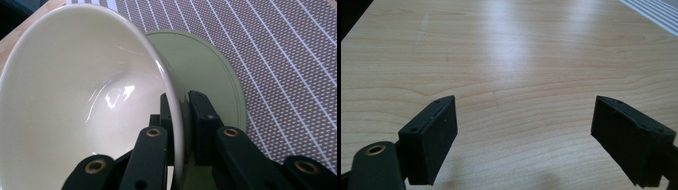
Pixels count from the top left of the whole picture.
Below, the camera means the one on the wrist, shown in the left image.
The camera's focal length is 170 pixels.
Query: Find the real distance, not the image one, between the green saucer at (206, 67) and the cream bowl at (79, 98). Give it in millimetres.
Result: Roughly 136 mm.
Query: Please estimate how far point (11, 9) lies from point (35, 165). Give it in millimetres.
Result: Looks like 1409 mm.
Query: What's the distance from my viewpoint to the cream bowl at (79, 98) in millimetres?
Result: Looks like 183 mm.
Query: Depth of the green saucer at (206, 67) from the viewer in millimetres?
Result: 133 mm.
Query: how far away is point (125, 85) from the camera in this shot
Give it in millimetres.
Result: Maybe 172 mm.
